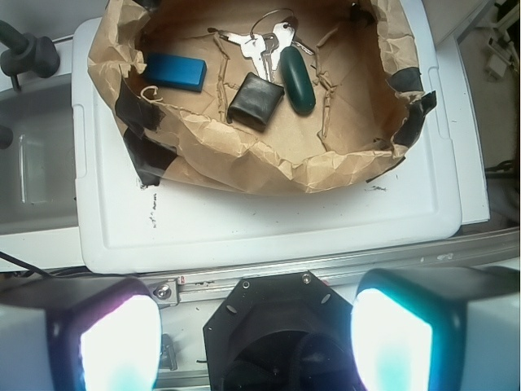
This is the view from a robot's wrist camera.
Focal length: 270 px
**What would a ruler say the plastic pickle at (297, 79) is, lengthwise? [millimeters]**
74 millimeters

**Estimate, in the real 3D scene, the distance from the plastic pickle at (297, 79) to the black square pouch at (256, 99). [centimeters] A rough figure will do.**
5 centimeters

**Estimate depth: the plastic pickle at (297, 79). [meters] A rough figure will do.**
0.27 meters

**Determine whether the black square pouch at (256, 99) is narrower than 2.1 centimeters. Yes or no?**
no

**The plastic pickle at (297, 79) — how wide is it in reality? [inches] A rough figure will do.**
1 inch

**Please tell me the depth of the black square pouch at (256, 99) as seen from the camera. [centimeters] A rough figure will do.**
27 centimeters

